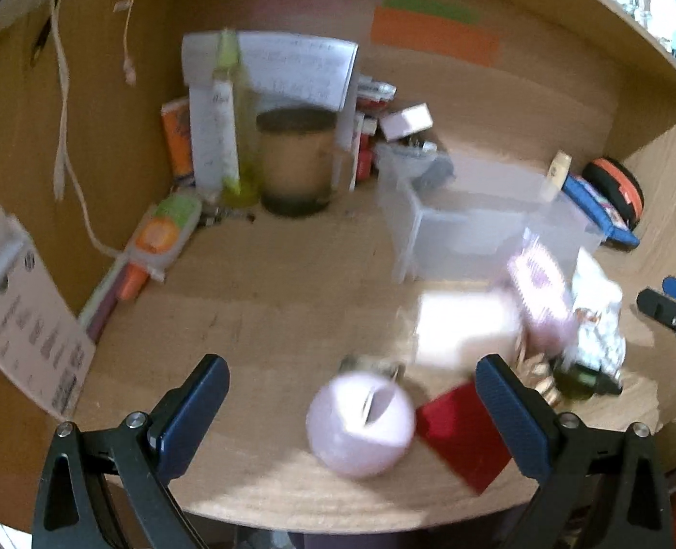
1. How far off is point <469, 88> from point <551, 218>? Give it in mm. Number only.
245
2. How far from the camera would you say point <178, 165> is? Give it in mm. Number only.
332
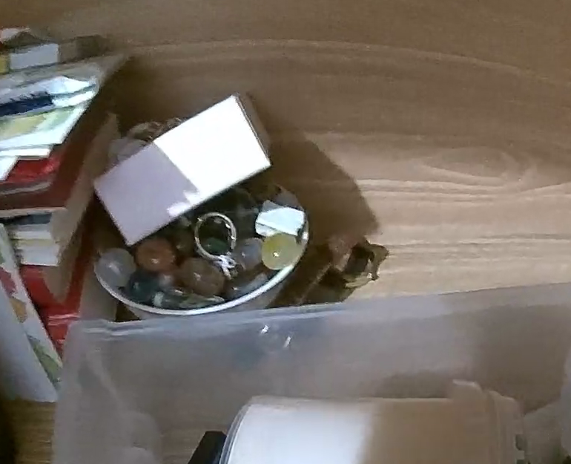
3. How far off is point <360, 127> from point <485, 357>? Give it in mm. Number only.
146
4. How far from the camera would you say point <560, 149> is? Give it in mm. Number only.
272
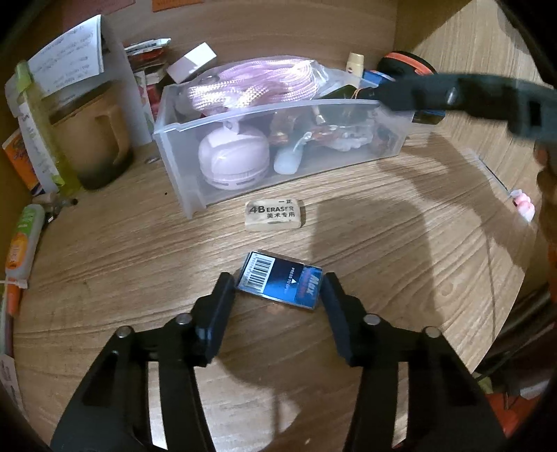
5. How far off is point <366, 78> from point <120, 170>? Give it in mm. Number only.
470
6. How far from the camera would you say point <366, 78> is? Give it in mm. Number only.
345
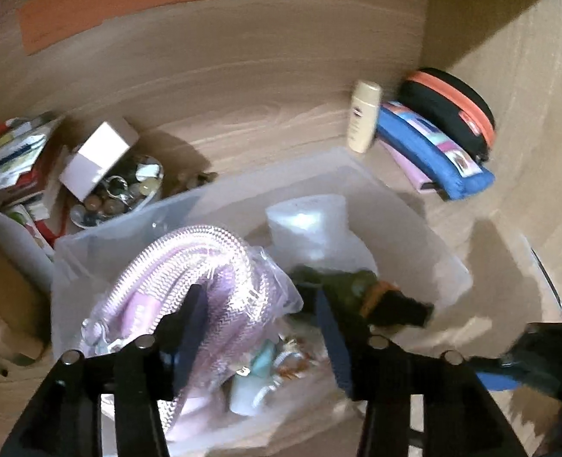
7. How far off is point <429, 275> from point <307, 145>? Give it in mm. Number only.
257
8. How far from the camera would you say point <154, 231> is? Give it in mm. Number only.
188
